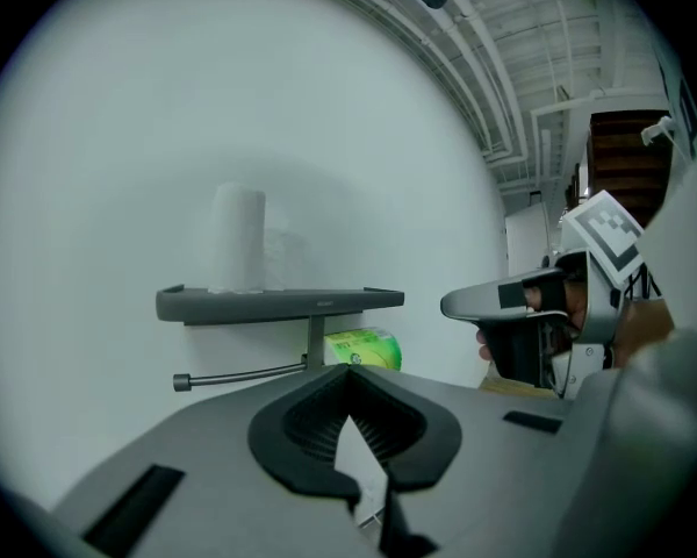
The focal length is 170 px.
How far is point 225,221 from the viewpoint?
0.440ft

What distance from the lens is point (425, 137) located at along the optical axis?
20.08 inches

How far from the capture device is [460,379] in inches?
29.16

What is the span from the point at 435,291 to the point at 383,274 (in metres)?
0.24

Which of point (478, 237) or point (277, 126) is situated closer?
point (277, 126)

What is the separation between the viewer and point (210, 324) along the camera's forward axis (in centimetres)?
18.0

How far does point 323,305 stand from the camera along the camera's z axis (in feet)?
0.56

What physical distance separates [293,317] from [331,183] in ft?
0.76

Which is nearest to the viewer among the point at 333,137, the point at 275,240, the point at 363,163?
the point at 275,240

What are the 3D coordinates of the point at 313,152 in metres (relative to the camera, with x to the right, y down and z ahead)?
(-0.059, -0.212, 0.256)

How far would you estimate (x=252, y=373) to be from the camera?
0.483ft

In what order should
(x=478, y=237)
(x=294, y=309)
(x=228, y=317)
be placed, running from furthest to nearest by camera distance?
(x=478, y=237) → (x=294, y=309) → (x=228, y=317)

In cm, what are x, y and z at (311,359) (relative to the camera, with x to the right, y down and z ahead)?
(-4.0, 8.9, 17.9)

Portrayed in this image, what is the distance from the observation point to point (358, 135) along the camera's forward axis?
31.4cm

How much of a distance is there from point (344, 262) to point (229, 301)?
0.20 m

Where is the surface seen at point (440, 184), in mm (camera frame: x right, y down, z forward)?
(334, -346, 552)

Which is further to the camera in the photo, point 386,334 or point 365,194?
point 365,194

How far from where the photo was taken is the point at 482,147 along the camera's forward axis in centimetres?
140.6

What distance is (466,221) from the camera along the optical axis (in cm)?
72.0

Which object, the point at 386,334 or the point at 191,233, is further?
the point at 386,334

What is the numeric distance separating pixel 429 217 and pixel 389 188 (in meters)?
0.19

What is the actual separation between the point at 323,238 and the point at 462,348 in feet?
2.72

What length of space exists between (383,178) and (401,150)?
147mm
